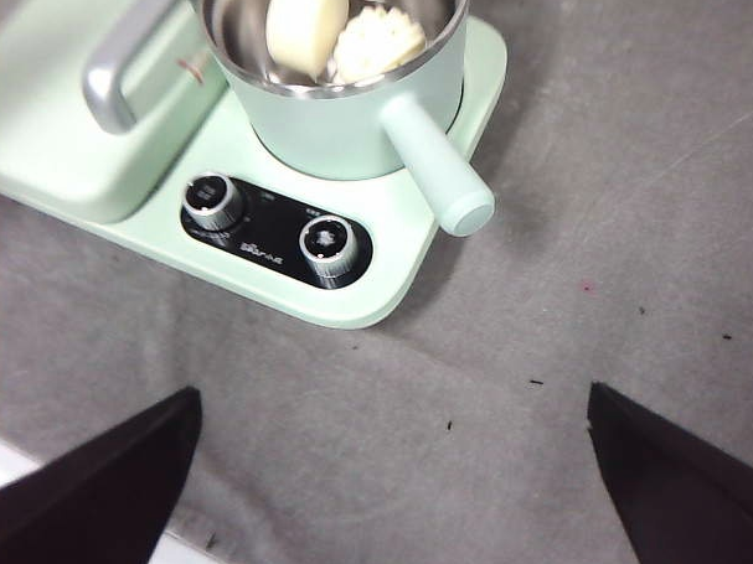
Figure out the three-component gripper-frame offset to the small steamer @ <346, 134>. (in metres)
left 0.028, up 0.028, forward 0.230
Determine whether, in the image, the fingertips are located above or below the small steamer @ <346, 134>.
below
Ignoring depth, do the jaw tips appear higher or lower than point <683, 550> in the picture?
higher
